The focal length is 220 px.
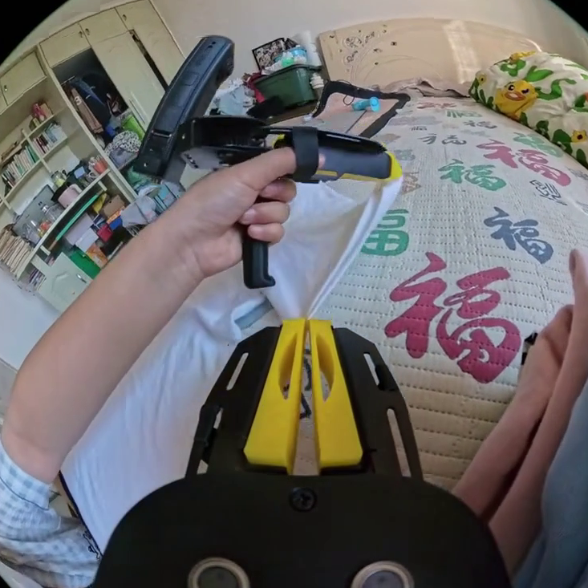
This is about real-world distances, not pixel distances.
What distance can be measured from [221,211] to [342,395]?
5.28 inches

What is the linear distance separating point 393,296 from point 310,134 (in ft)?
0.45

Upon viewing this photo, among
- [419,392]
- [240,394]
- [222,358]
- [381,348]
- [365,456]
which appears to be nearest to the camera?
[365,456]

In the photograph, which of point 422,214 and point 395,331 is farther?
point 422,214

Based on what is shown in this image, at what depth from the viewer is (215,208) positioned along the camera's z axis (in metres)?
0.14

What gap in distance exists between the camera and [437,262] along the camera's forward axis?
17.9cm

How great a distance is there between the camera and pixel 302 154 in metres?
0.14

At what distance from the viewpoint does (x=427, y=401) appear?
4.58 inches

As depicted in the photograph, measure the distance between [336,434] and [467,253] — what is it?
0.663 feet

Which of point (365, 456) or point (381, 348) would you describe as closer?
point (365, 456)

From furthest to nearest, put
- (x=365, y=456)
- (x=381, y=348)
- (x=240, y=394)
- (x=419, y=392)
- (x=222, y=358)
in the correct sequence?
(x=222, y=358)
(x=381, y=348)
(x=419, y=392)
(x=240, y=394)
(x=365, y=456)

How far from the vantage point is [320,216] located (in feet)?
0.92

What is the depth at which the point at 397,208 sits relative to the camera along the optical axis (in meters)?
0.25

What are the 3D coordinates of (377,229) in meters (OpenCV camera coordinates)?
(0.091, -0.073, 0.237)

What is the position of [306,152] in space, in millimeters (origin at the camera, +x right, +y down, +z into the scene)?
(7, -96, 139)

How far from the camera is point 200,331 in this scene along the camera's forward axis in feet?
0.75

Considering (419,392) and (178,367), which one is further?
(178,367)

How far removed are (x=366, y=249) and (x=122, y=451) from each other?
1.125 ft

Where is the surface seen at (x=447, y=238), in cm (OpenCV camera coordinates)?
(15.0, -6.0, 19.2)

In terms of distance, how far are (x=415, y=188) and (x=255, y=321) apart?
0.27m

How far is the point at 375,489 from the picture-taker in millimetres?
39

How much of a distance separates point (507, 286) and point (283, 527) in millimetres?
214

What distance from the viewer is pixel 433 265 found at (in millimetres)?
180
